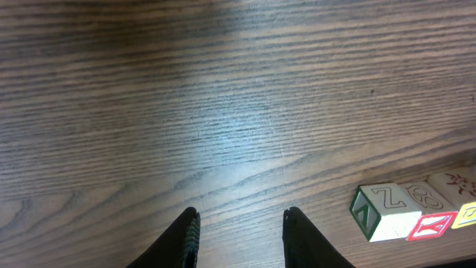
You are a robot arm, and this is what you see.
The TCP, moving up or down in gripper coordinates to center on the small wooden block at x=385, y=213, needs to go 4.8 centimeters down.
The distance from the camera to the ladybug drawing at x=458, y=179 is 18.4 centimeters.
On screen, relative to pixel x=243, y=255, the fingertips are higher.
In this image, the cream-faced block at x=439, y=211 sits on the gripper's right.
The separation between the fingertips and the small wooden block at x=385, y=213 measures 12.4 centimeters.
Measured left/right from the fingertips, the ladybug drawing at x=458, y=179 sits 16.9 centimeters right.
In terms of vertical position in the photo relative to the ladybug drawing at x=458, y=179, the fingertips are further down.
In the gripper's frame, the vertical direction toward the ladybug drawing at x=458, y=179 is down.
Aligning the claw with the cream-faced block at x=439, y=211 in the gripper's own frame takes 14.1 centimeters right and 5.0 centimeters down.
